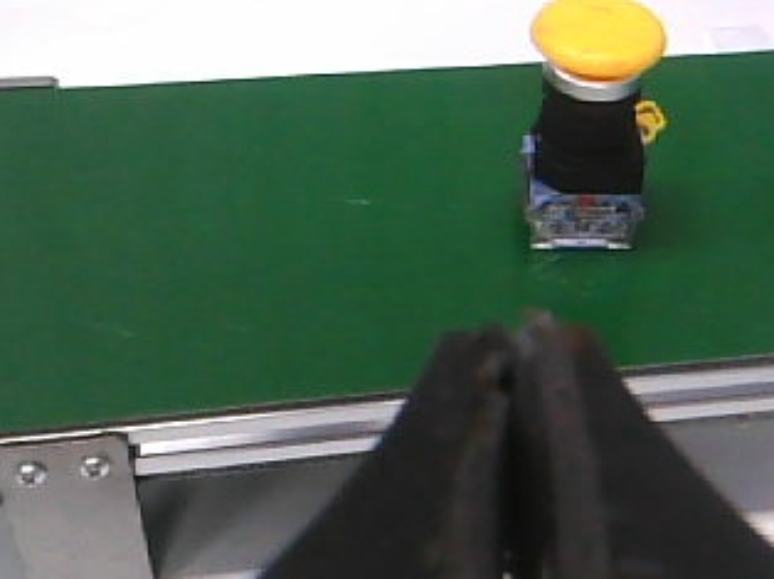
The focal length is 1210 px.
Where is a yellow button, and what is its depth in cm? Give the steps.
Location: (592, 35)
Edge pixels: (533, 36), (664, 36)
Size in the image = 664 - 533 = 131 px
Real size ≈ 3.7 cm
Depth = focal length × real size / size in the image = 1210 × 3.7 / 131 = 34.2 cm
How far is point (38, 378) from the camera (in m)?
0.319
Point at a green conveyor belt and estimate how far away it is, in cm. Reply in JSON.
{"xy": [13, 259], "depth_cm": 35.3}
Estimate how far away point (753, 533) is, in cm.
7.9
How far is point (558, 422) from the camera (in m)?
0.095
